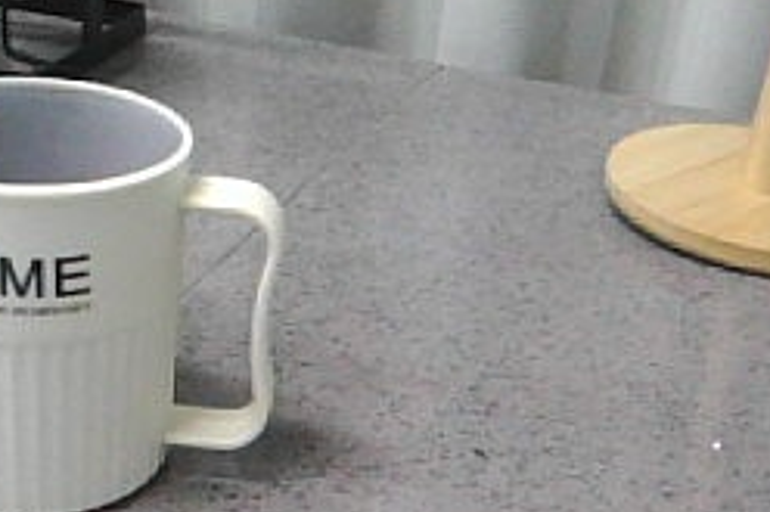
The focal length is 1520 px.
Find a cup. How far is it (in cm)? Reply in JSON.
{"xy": [29, 200], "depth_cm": 35.2}
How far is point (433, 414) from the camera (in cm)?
46.7
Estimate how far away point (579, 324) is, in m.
0.53
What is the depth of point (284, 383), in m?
0.48
